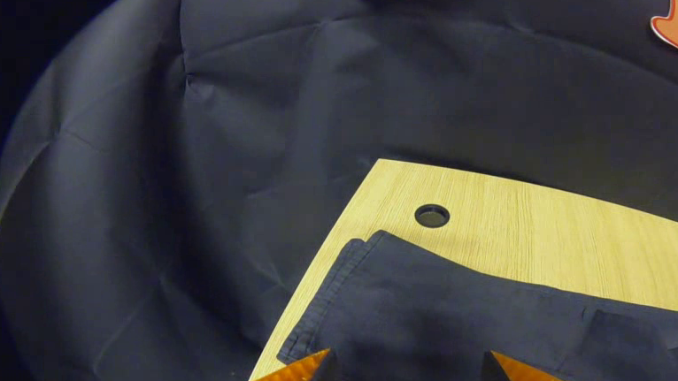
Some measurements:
Measured from the camera, point <424, 342> is 205 millimeters away.
A string stretched from point <287, 322> to point <479, 354> would measure 189 millimeters.
Of point <316, 379> and point <287, 322>, the one nearer the lens is point <316, 379>.
The camera is separated from point <436, 365> by 184 millimeters.
The distance between the lens and point <479, 354> is 181 millimeters.
